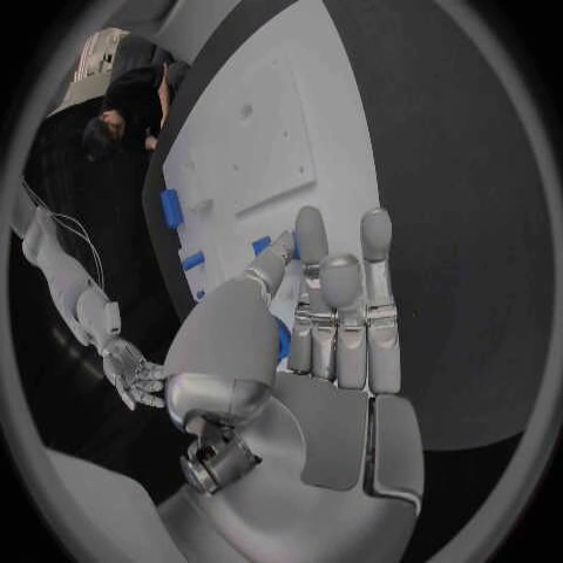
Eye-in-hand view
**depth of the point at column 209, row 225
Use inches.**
9.2 inches.

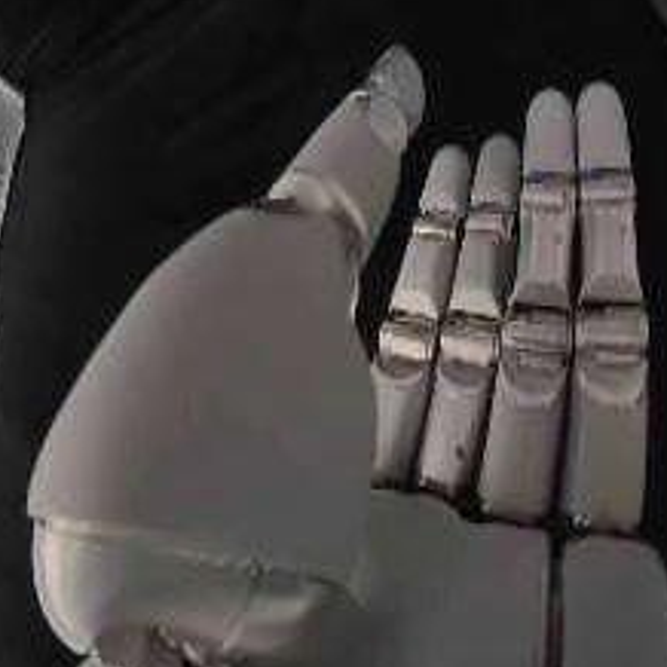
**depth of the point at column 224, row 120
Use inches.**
32.1 inches.

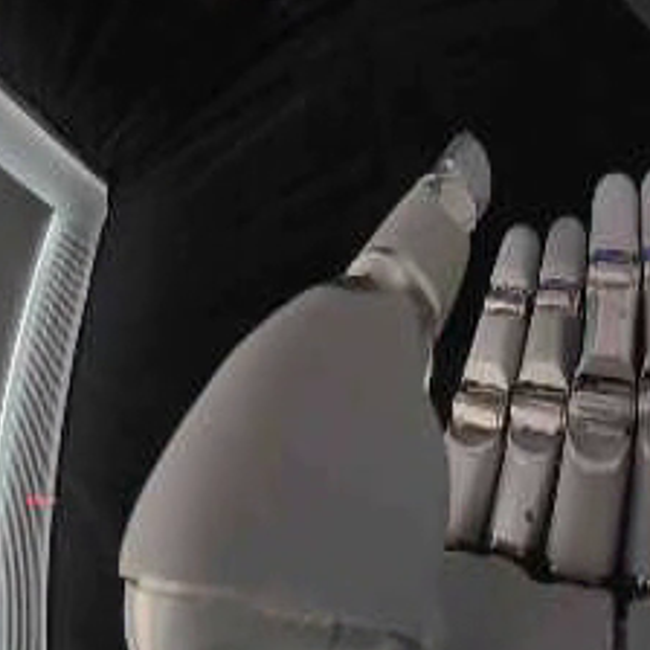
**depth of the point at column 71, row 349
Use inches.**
51.3 inches.

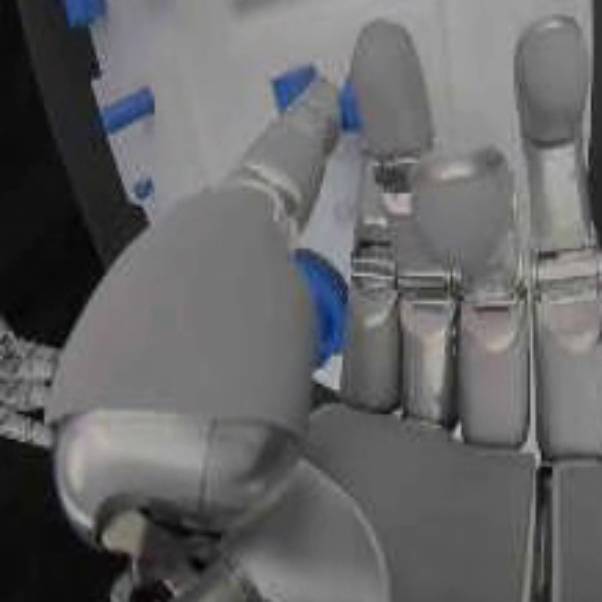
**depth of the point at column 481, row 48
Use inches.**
4.1 inches.

